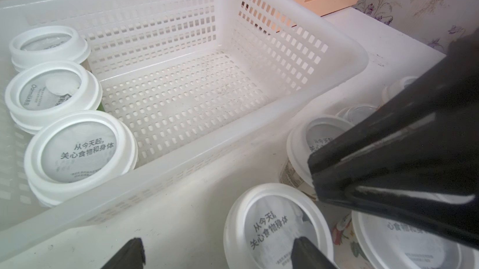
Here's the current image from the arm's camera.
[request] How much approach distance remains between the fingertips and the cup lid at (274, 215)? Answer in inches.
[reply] About 1.4 inches.
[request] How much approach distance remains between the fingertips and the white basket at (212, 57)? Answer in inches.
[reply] About 12.1 inches.
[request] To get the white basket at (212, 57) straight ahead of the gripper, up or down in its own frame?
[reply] Up.
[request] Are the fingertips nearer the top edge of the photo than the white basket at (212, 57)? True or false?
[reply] False.
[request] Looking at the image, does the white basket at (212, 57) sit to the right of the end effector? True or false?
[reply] False.
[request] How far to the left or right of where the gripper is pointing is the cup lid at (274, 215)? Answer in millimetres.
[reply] Right by 38 millimetres.
